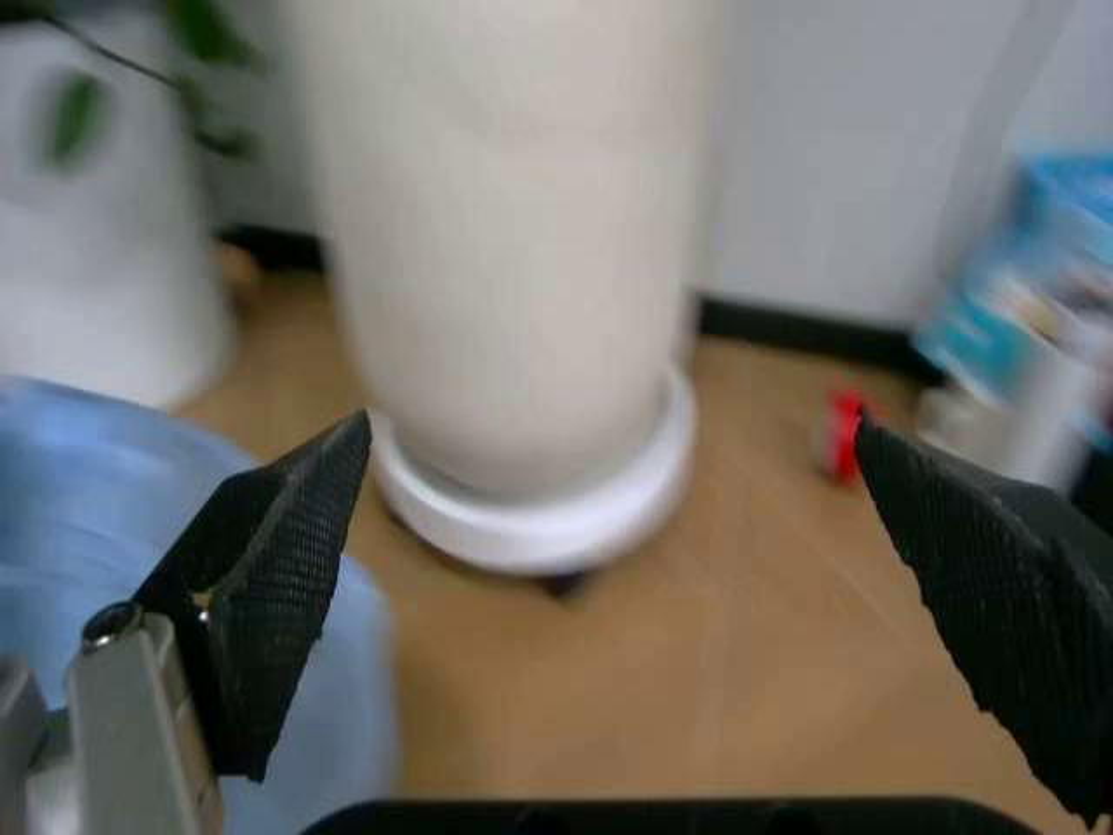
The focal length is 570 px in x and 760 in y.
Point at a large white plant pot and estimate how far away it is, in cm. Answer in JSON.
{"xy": [508, 146], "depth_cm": 41.1}
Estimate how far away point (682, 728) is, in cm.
54.6
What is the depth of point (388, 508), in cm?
74.7
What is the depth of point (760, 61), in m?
0.80
